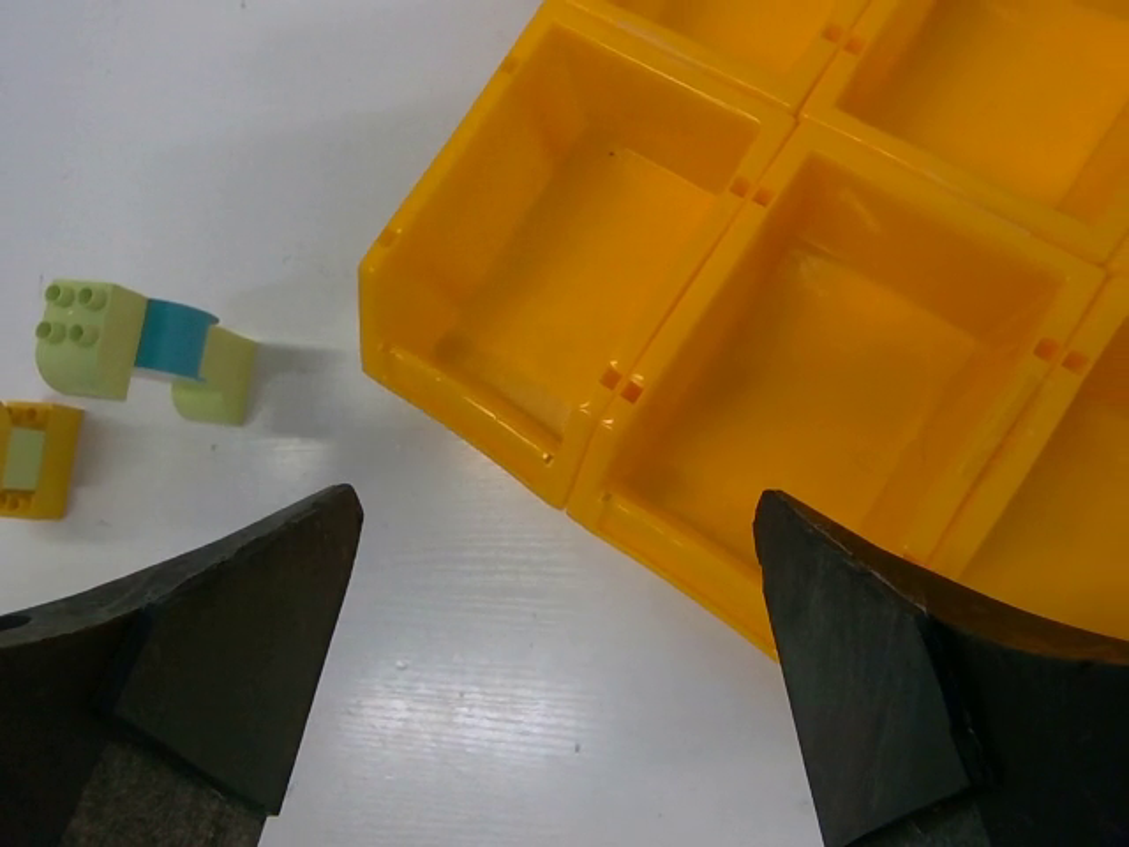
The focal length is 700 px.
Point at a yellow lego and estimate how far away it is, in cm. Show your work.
Location: (37, 431)
Opposite edges: (41, 403), (41, 517)
Size in the image = 517 - 403 = 114 px
True size: about 6.2 cm
Distance from the camera = focal length * true size / size in the image = 700 * 6.2 / 114 = 38.1 cm
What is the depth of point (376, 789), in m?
0.327
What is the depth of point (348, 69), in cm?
38.9
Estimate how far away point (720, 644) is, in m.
0.307
